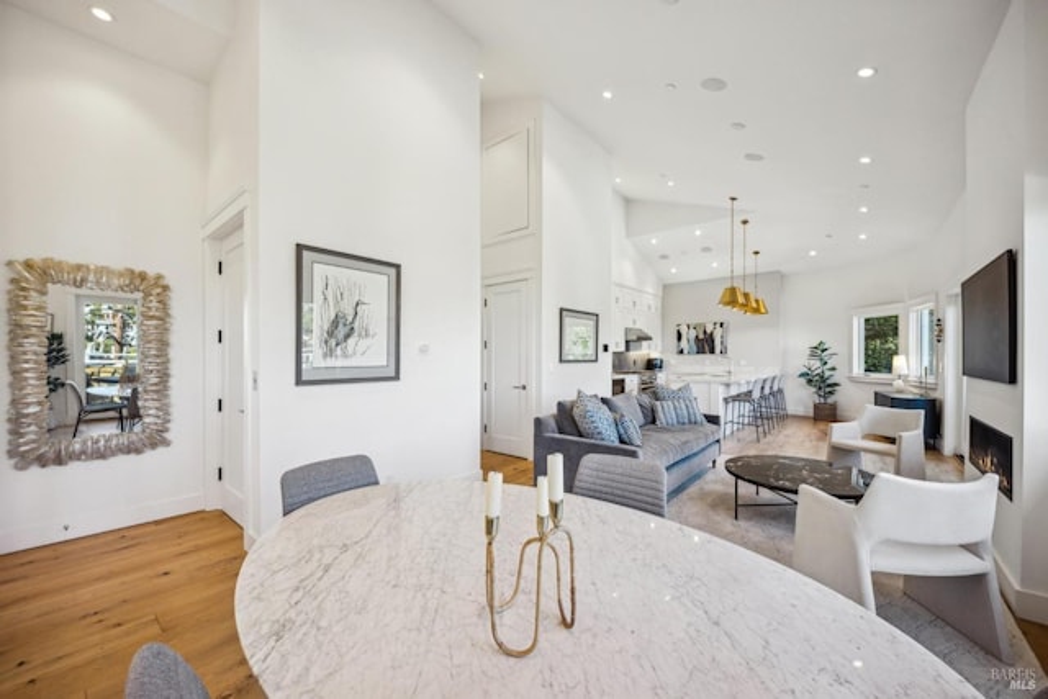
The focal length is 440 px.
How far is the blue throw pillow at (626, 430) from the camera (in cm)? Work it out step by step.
Opposite edges: (624, 413), (631, 445)
Real size ≈ 28.4 cm
Size in the image = √((631 − 624)² + (445 − 413)²) = 33 px
Distance from the camera = focal length × real size ÷ size in the image = 440 × 28.4 ÷ 33 = 378.7 cm
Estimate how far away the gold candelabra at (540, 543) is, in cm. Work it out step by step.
Opposite edges: (502, 473), (502, 654)
Real size ≈ 36.4 cm
Size in the image = 654 − 473 = 181 px
Distance from the camera = focal length × real size ÷ size in the image = 440 × 36.4 ÷ 181 = 88.5 cm
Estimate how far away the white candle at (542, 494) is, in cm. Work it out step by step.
Opposite edges: (543, 476), (543, 517)
Real size ≈ 8.6 cm
Size in the image = 517 − 476 = 41 px
Distance from the camera = focal length × real size ÷ size in the image = 440 × 8.6 ÷ 41 = 92.3 cm
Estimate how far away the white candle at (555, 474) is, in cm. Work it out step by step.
Opposite edges: (554, 452), (555, 503)
Real size ≈ 10.9 cm
Size in the image = √((555 − 554)² + (503 − 452)²) = 51 px
Distance from the camera = focal length × real size ÷ size in the image = 440 × 10.9 ÷ 51 = 94.0 cm
